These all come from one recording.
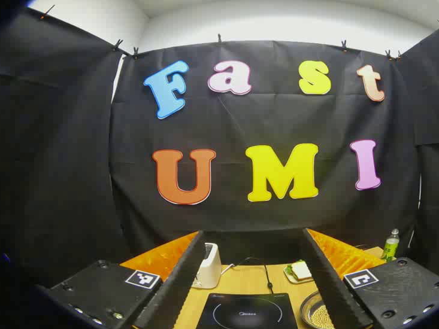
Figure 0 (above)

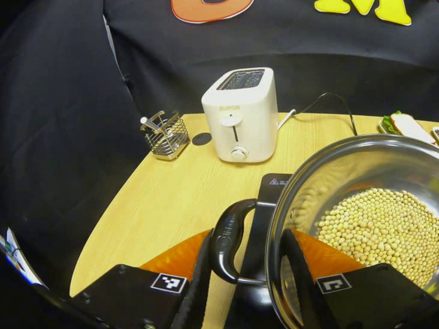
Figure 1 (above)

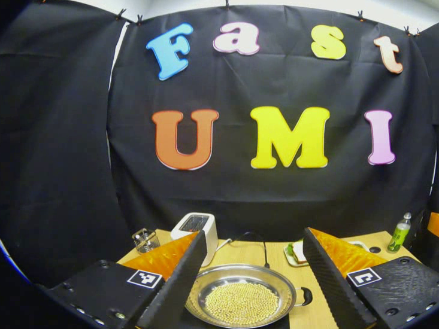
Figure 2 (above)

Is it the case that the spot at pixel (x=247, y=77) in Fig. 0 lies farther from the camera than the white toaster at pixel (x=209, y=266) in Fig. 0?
yes
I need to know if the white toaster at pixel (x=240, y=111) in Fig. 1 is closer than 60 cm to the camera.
yes
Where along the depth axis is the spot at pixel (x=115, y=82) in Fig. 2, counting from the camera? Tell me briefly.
Looks like 82.3 cm.
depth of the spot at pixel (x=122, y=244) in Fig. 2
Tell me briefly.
That's 85.2 cm.
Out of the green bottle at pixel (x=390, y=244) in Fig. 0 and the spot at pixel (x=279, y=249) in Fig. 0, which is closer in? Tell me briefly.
The closer one is the green bottle at pixel (x=390, y=244) in Fig. 0.
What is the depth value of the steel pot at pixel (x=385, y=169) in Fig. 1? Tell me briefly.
15.9 cm, roughly.
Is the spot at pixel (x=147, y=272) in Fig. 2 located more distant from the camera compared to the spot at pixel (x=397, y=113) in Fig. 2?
no
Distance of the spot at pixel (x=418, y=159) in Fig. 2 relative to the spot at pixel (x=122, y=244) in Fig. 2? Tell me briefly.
I'd say 159.8 cm.
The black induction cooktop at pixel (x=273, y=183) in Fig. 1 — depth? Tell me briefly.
26.9 cm.
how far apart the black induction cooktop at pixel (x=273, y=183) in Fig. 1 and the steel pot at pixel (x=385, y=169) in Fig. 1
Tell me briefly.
Around 15.8 cm.
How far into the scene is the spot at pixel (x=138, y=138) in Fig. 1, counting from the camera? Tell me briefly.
It's roughly 69.9 cm from the lens.
